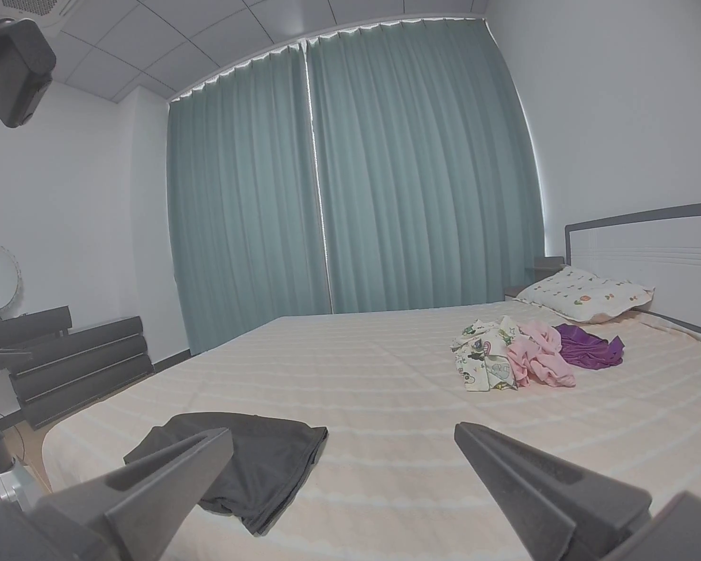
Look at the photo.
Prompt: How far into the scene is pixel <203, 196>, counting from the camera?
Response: I'd say 209.8 cm.

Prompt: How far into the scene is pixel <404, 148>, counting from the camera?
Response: I'd say 175.9 cm.

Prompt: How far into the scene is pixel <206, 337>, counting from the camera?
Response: I'd say 222.8 cm.

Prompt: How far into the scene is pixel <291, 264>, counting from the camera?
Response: I'd say 200.8 cm.

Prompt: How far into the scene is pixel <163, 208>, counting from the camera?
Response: I'd say 209.5 cm.

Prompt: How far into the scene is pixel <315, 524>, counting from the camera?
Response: I'd say 20.2 cm.

